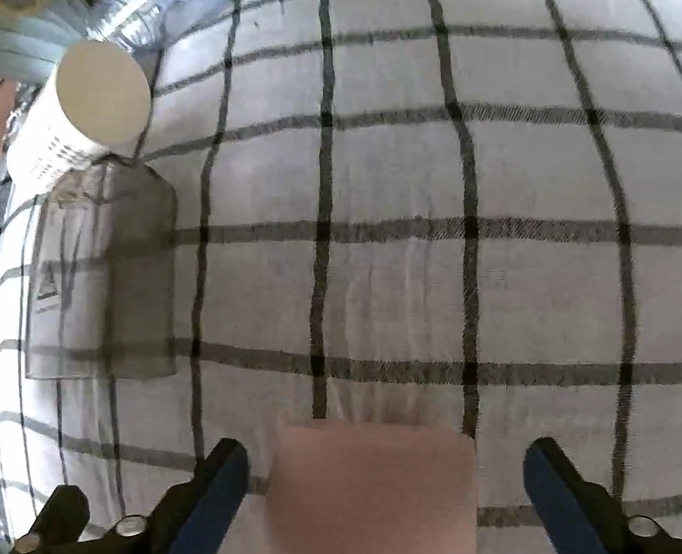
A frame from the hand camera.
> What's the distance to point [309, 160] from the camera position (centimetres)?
17.2 centimeters.
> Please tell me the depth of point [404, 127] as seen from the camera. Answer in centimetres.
16.1 centimeters.
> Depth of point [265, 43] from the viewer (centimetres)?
19.9 centimeters.
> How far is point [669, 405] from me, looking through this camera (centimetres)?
10.7 centimeters.
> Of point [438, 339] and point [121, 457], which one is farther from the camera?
Point [121, 457].
